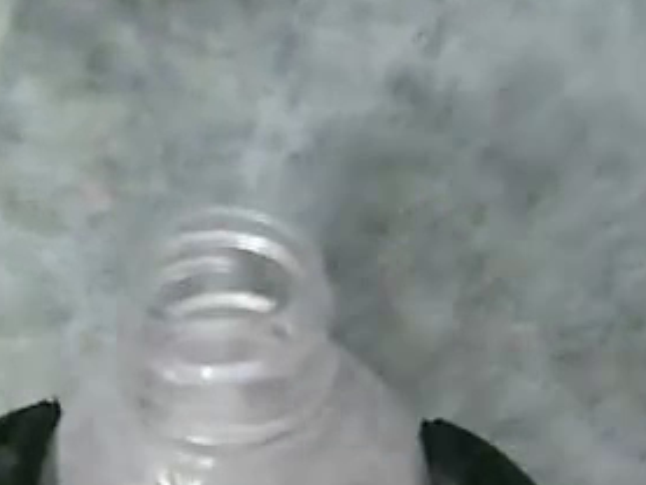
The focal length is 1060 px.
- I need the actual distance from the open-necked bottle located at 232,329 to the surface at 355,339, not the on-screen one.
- 0.016 meters
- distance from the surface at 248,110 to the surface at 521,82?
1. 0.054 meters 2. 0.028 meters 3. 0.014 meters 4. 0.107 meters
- 2.
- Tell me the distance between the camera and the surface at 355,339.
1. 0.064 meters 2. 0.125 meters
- 2.
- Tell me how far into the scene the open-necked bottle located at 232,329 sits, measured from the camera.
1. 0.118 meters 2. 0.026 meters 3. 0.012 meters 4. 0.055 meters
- 1.
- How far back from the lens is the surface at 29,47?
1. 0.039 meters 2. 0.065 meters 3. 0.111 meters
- 3.
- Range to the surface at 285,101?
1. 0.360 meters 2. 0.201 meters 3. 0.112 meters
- 3.
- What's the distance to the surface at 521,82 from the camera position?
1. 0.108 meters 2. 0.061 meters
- 1.
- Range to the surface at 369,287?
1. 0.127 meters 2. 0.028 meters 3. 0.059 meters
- 1.
